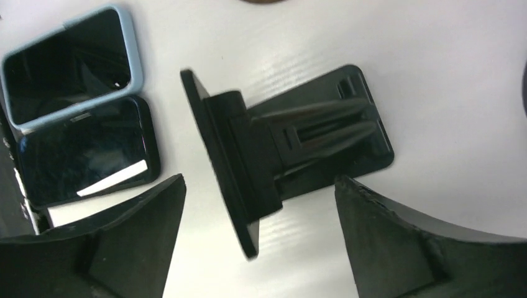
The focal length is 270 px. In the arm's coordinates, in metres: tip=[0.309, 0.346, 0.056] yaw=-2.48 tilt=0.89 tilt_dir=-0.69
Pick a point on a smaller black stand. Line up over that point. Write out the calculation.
Smaller black stand: at (308, 136)
Where the gripper would land: (276, 171)
Gap right in the picture ≈ 0.029 m
Gap up in the picture ≈ 0.023 m
Picture right, in the arm's axes = (cos(yaw), sin(yaw)) = (cos(-2.48), sin(-2.48)) = (-0.789, -0.614)
Picture up, in the arm's axes = (-sin(yaw), cos(yaw)) = (0.614, -0.789)
Move = gap right * picture right + gap up * picture up = 0.029 * (-0.789, -0.614) + 0.023 * (0.614, -0.789) = (-0.009, -0.036) m
New position = tip + move = (0.309, 0.346) + (-0.009, -0.036) = (0.300, 0.310) m
Length of the move = sqrt((-0.009)^2 + (-0.036)^2) = 0.037 m
Lined up already (within 0.02 m)? 0.037 >= 0.02, so no
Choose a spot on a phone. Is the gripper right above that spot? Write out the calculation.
Phone: at (74, 71)
Where the gripper would land: (276, 171)
Gap right in the picture ≈ -0.176 m
Gap up in the picture ≈ 0.083 m
Picture right, in the arm's axes = (cos(yaw), sin(yaw)) = (cos(-2.48), sin(-2.48)) = (-0.789, -0.614)
Picture up, in the arm's axes = (-sin(yaw), cos(yaw)) = (0.614, -0.789)
Move = gap right * picture right + gap up * picture up = -0.176 * (-0.789, -0.614) + 0.083 * (0.614, -0.789) = (0.190, 0.043) m
New position = tip + move = (0.309, 0.346) + (0.190, 0.043) = (0.499, 0.389) m
Length of the move = sqrt(0.190^2 + 0.043^2) = 0.195 m
Lined up (within 0.02 m)? 0.195 >= 0.02, so no
